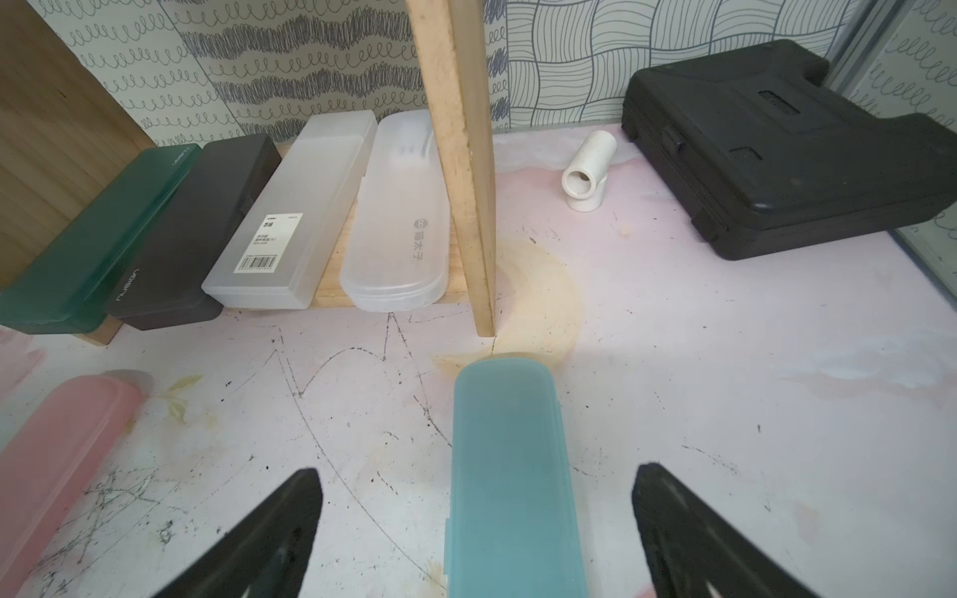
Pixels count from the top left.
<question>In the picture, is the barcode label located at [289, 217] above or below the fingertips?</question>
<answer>Above</answer>
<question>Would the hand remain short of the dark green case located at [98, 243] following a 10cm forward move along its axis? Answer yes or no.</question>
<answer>Yes</answer>
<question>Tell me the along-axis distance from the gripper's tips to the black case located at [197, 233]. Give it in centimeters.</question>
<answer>About 19.3cm</answer>
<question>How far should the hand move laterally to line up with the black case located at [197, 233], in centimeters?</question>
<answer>22.2cm to the left</answer>
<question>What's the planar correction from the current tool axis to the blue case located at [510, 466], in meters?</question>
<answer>0.022m to the right, 0.100m down</answer>
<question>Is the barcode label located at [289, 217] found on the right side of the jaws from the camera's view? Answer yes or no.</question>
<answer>No</answer>
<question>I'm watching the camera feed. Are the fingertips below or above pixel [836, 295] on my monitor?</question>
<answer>Below</answer>
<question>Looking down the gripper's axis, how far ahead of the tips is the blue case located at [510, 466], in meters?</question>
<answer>About 0.083m</answer>
